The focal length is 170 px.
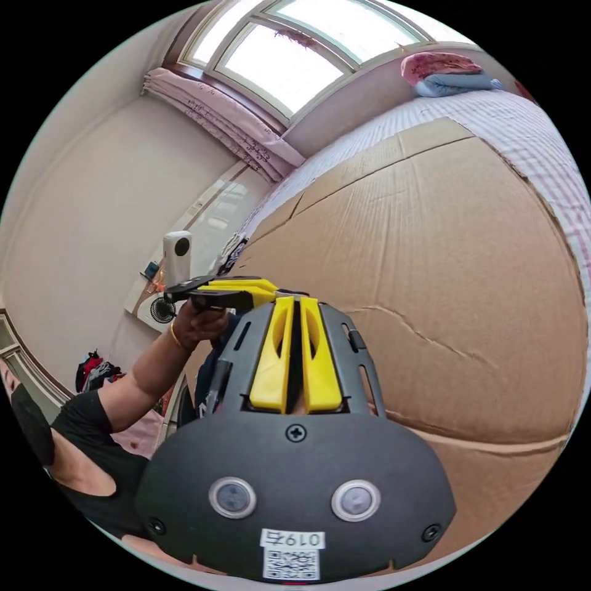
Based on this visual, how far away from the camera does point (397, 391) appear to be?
0.498ft

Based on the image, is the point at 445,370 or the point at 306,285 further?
the point at 306,285

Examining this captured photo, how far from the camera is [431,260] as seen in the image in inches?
7.56

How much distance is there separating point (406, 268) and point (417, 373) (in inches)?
5.76

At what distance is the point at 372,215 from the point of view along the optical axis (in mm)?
340

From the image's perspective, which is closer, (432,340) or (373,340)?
(432,340)

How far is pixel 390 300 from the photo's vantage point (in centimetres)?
21.6

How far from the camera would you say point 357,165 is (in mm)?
549

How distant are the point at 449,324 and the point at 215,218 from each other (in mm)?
2486

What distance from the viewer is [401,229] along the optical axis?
0.26 meters

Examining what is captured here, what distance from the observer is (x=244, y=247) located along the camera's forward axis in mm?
1357

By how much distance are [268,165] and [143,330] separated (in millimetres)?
2850

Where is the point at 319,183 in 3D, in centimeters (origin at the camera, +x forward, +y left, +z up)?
(78.1, -12.0, 62.9)

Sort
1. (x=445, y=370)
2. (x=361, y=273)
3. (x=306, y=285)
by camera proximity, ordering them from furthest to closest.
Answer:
(x=306, y=285)
(x=361, y=273)
(x=445, y=370)

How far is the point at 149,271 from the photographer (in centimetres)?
153.4

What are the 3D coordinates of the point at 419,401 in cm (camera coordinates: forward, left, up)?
(13.0, -12.3, -9.8)

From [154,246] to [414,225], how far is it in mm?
2440

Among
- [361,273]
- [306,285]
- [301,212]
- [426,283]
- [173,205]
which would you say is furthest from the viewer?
[173,205]

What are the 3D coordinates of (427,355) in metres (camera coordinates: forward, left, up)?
(0.148, -0.140, -0.055)

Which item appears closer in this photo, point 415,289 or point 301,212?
point 415,289

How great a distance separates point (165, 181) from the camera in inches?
63.91

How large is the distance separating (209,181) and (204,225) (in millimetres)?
782

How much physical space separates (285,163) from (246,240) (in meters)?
1.69
